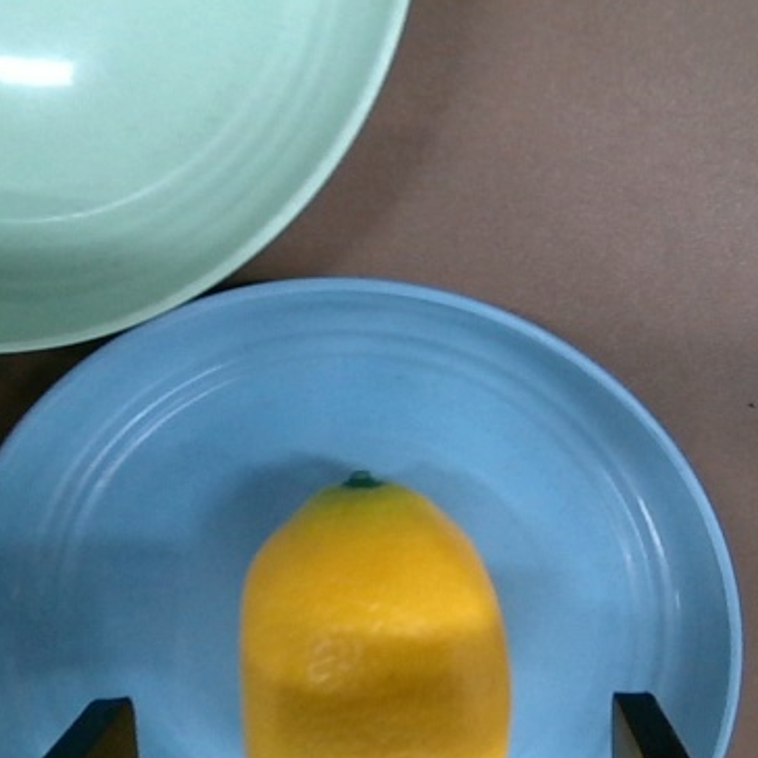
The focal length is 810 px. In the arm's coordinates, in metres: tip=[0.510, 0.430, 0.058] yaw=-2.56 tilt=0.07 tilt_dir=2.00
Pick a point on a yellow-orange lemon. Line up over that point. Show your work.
Yellow-orange lemon: at (375, 673)
Spot straight below the gripper: (374, 708)
Gap right in the image ~ 0.001 m
Gap up in the image ~ 0.008 m
Image right, in the arm's axes = (cos(yaw), sin(yaw)) = (cos(-2.56), sin(-2.56)) = (-0.836, -0.549)
Image up, in the arm's axes = (-sin(yaw), cos(yaw)) = (0.549, -0.836)
Move = gap right * image right + gap up * image up = 0.001 * (-0.836, -0.549) + 0.008 * (0.549, -0.836) = (0.004, -0.007) m
New position = tip + move = (0.510, 0.430) + (0.004, -0.007) = (0.514, 0.423) m
Distance to move = sqrt(0.004**2 + (-0.007)**2) = 0.008 m
Lined up before the move (within 0.02 m)? 0.008 < 0.02, so yes
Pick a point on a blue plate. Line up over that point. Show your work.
Blue plate: at (590, 475)
Spot straight below the gripper: (374, 708)
Gap right in the image ~ 0.052 m
Gap up in the image ~ 0.036 m
Image right, in the arm's axes = (cos(yaw), sin(yaw)) = (cos(-2.56), sin(-2.56)) = (-0.836, -0.549)
Image up, in the arm's axes = (-sin(yaw), cos(yaw)) = (0.549, -0.836)
Move = gap right * image right + gap up * image up = 0.052 * (-0.836, -0.549) + 0.036 * (0.549, -0.836) = (-0.024, -0.059) m
New position = tip + move = (0.510, 0.430) + (-0.024, -0.059) = (0.486, 0.371) m
Distance to move = sqrt((-0.024)**2 + (-0.059)**2) = 0.064 m
Lined up before the move (within 0.02 m)? 0.064 >= 0.02, so no
